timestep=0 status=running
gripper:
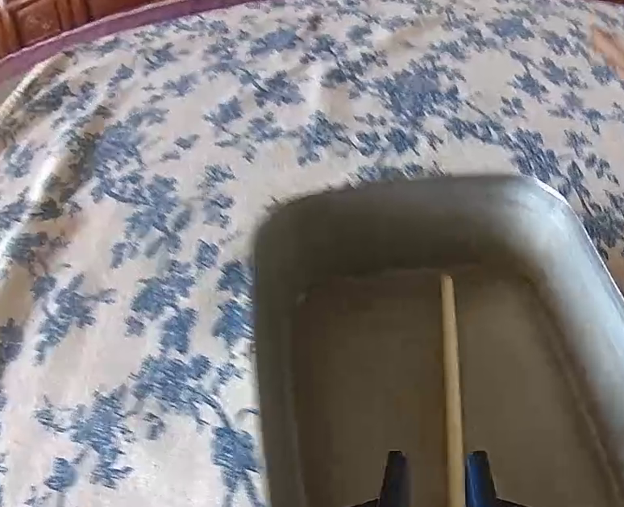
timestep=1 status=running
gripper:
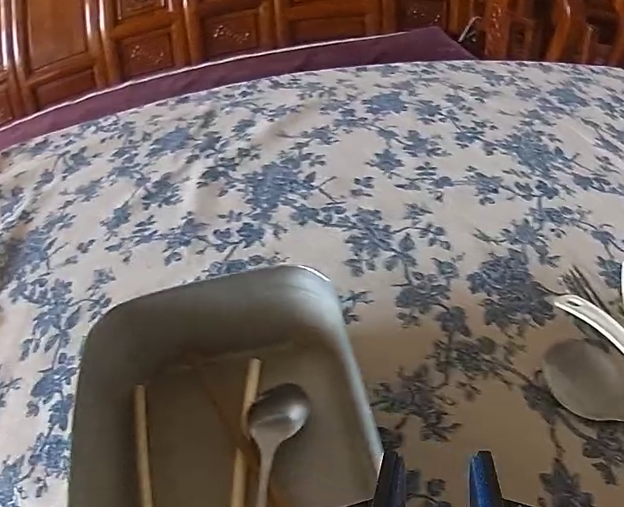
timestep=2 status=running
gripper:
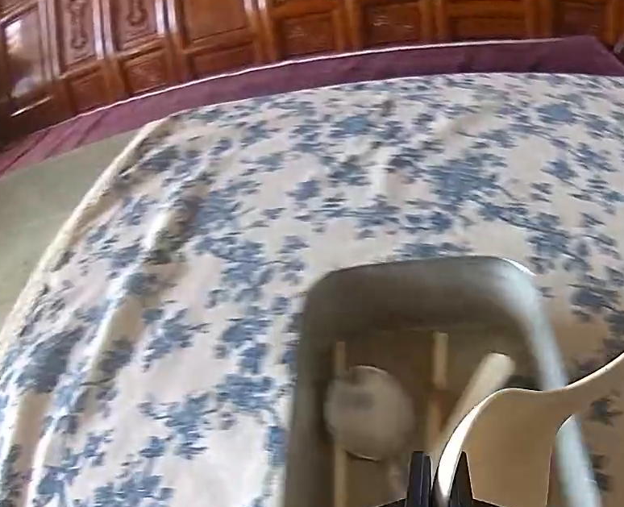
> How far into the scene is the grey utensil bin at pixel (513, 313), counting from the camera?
About 26.4 centimeters
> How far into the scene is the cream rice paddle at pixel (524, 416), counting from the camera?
About 12.8 centimeters
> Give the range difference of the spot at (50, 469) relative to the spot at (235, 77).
About -94.5 centimeters
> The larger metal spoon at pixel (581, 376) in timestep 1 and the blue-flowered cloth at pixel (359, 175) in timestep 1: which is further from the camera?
The blue-flowered cloth
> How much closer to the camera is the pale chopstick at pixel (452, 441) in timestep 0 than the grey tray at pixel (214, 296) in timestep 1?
7.8 centimeters
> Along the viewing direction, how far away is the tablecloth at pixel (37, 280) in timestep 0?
About 26.8 centimeters
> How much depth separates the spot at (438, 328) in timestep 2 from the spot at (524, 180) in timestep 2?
About 11.9 centimeters
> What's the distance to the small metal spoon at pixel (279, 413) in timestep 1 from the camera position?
About 23.2 centimeters
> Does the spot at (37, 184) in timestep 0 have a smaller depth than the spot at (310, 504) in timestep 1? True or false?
False
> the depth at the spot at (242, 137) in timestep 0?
About 33.1 centimeters
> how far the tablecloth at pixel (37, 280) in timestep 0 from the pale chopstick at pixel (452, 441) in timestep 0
About 24.9 centimeters
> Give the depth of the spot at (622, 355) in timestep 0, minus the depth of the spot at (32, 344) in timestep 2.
-24.2 centimeters
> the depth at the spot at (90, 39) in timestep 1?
About 113.6 centimeters
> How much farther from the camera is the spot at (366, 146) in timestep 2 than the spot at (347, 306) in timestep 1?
21.8 centimeters
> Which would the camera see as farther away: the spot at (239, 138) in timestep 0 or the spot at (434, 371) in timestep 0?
The spot at (239, 138) in timestep 0
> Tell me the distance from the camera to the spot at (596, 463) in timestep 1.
About 18.7 centimeters
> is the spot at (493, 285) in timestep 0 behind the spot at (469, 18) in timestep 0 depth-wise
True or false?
False
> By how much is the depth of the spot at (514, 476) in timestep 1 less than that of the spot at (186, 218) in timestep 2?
28.0 centimeters
